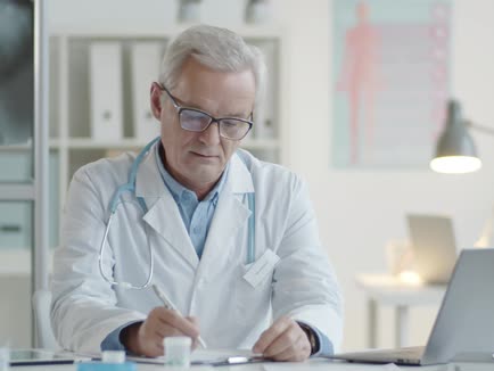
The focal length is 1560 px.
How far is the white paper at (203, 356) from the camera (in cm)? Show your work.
Endpoints: (127, 357), (261, 357)
True size ≈ 25.9 cm
Size in the image = 261 − 127 = 134 px
Depth = focal length × true size / size in the image = 1560 × 25.9 / 134 = 301.5 cm
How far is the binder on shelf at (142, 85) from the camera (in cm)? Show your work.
Endpoints: (147, 41), (147, 141)
True size ≈ 32.0 cm
Size in the image = 141 − 41 = 100 px
Depth = focal length × true size / size in the image = 1560 × 32.0 / 100 = 499.2 cm
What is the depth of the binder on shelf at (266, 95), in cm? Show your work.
Endpoints: (264, 38), (266, 139)
True size ≈ 32.9 cm
Size in the image = √((266 − 264)² + (139 − 38)²) = 101 px
Depth = focal length × true size / size in the image = 1560 × 32.9 / 101 = 508.2 cm
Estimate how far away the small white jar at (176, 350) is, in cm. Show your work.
Endpoints: (178, 336), (178, 367)
True size ≈ 5.1 cm
Size in the image = 367 − 336 = 31 px
Depth = focal length × true size / size in the image = 1560 × 5.1 / 31 = 256.6 cm
